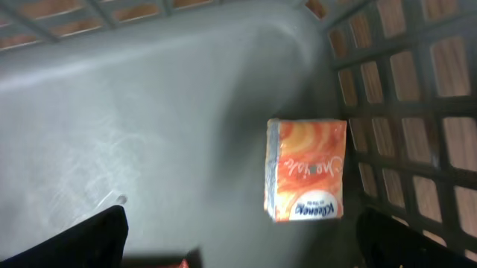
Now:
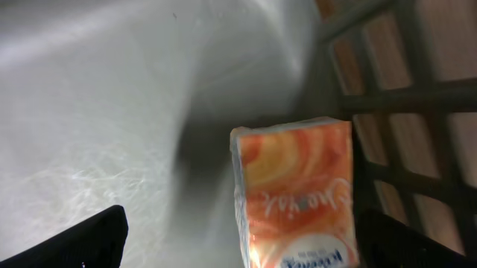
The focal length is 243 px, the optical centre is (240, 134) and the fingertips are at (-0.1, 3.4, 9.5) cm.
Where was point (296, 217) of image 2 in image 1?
[308, 177]
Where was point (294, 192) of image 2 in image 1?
[309, 161]
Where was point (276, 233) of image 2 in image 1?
[295, 187]
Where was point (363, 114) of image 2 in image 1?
[354, 118]
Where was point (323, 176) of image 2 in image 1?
[327, 153]
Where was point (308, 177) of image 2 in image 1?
[318, 153]
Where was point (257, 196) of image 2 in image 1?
[286, 161]
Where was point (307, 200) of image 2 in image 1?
[316, 168]
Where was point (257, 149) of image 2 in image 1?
[290, 130]
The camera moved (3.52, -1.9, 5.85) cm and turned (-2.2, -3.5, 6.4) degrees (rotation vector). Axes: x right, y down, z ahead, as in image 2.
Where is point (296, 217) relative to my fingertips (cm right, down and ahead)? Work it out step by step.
Match in image 1: (308, 177)
Lens distortion: small
Corrected for the turn = (308, 177) rotated by (2.2, 3.5, -6.4) degrees = (328, 159)
Shift in y = 159 - 217 = -58 px
Pixels from centre = 159 - 134 = 25 px
Depth = (focal length * move down - pixels from centre * move ahead) / shift = (243 * (-1.9) - 25 * 5.85) / (-58) = (-461.7 - 146.25) / (-58) = -607.95 / (-58) = 10.5 cm
Right of the camera = (x - centre x) * depth / focal length = (296 - 240) * 10.5 / 243 = 2.4 cm
Down from the camera = (y - centre y) * depth / focal length = (217 - 134) * 10.5 / 243 = 3.6 cm
Offset = (right, down, depth) - fingertips = (2.4, 3.6, 10.5) - (-0.1, 3.4, 9.5) = (2.5, 0.2, 1.0) cm
If I closed now, would that point be between the fingertips? maybe
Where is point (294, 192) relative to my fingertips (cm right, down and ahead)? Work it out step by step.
Match in image 1: (309, 161)
Lens distortion: small
Corrected for the turn = (309, 161) rotated by (2.2, 3.5, -6.4) degrees = (327, 143)
Shift in y = 143 - 192 = -49 px
Pixels from centre = 143 - 134 = 9 px
Depth = (focal length * move down - pixels from centre * move ahead) / shift = (243 * (-1.9) - 9 * 5.85) / (-49) = (-461.7 - 52.65) / (-49) = -514.35 / (-49) = 10.5 cm
Right of the camera = (x - centre x) * depth / focal length = (294 - 240) * 10.5 / 243 = 2.3 cm
Down from the camera = (y - centre y) * depth / focal length = (192 - 134) * 10.5 / 243 = 2.5 cm
Offset = (right, down, depth) - fingertips = (2.3, 2.5, 10.5) - (-0.1, 3.4, 9.5) = (2.4, -0.9, 1.0) cm
If I closed now, would that point be between the fingertips? maybe
